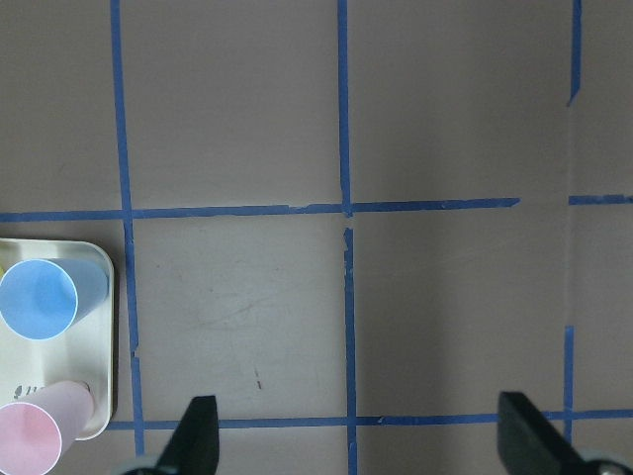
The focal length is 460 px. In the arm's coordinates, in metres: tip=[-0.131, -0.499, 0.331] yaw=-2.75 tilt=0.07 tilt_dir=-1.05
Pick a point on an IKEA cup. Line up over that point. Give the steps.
IKEA cup: at (45, 298)
Where the gripper would land: (336, 278)
Gap right in the picture ~ -0.304 m
Gap up in the picture ~ -0.011 m
Picture right, in the arm's axes = (cos(yaw), sin(yaw)) = (cos(-2.75), sin(-2.75)) = (-0.924, -0.382)
Picture up, in the arm's axes = (-sin(yaw), cos(yaw)) = (0.382, -0.924)
Move = gap right * picture right + gap up * picture up = -0.304 * (-0.924, -0.382) + (-0.011) * (0.382, -0.924) = (0.277, 0.126) m
Target = tip + move = (-0.131, -0.499) + (0.277, 0.126) = (0.146, -0.373) m
Length of the move = sqrt(0.277**2 + 0.126**2) = 0.304 m
Lined up to begin with (within 0.02 m)? 0.304 >= 0.02, so no
